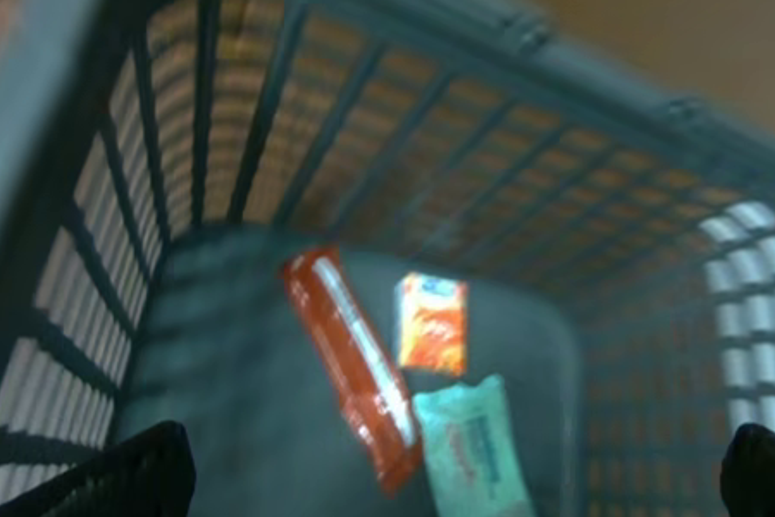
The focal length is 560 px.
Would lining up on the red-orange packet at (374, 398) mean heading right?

Nope

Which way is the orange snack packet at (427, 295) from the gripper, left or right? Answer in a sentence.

Compared with the jaws, the orange snack packet at (427, 295) is off to the left.

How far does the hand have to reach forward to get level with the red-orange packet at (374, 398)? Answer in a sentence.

Looking down the gripper's axis, the fingertips are behind the red-orange packet at (374, 398) by 0.248 meters.

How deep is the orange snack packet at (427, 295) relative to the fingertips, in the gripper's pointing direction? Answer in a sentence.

Measured along the approach axis, the fingertips are short of the orange snack packet at (427, 295) by 0.322 meters.

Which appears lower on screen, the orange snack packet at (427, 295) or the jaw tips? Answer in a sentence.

The jaw tips are lower in the picture.

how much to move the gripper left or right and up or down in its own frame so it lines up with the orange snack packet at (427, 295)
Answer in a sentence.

The in-plane displacement from the gripper axis to the orange snack packet at (427, 295) amounts to 0.021 meters to the left and 0.153 meters down.

